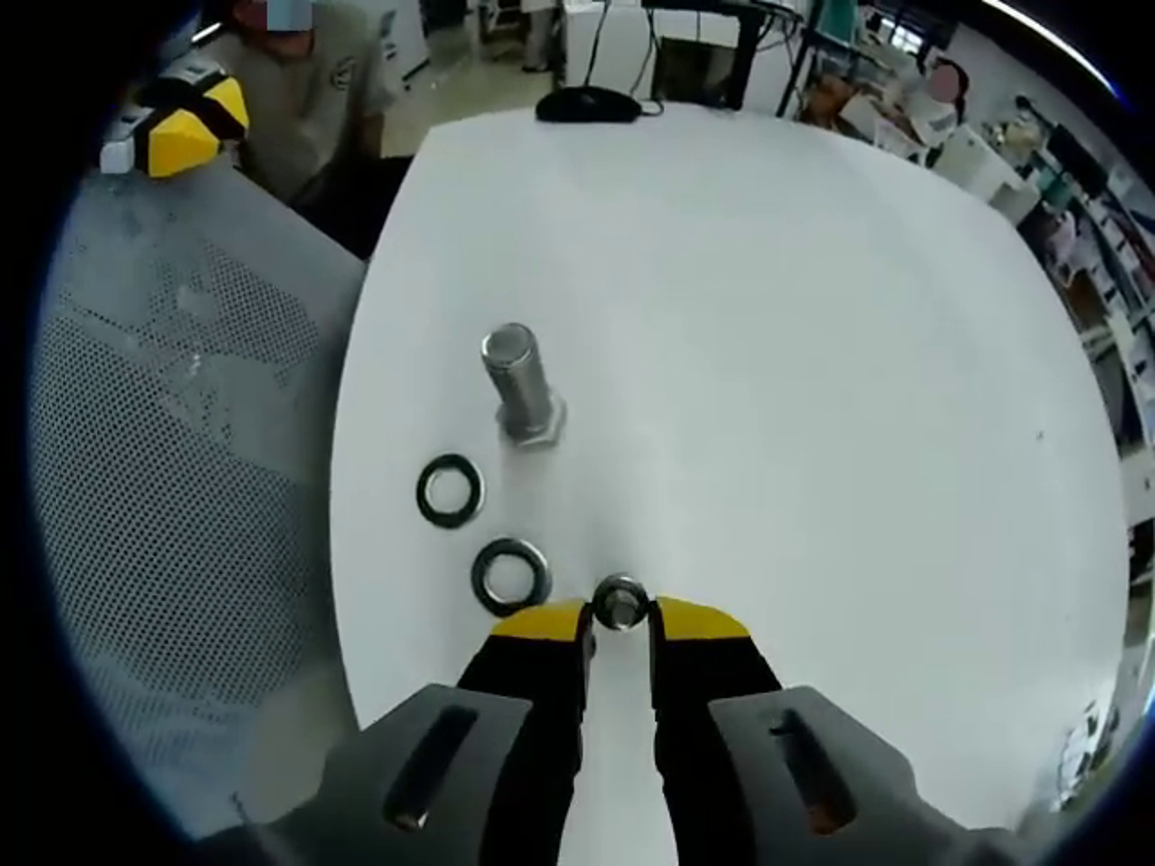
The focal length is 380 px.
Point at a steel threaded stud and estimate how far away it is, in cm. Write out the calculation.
Position in the image: (518, 383)
Opposite edges: (498, 392), (544, 377)
Span in the image = √((544 - 498)² + (392 - 377)²) = 48 px
Actual span ≈ 1.8 cm
Depth = focal length × actual span / span in the image = 380 × 1.8 / 48 = 14.2 cm
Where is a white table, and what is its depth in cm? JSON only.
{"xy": [776, 361], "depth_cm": 20.3}
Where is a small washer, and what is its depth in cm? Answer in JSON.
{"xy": [619, 601], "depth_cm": 12.4}
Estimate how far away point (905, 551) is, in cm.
16.6
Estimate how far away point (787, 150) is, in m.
0.309
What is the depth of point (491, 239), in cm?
23.4
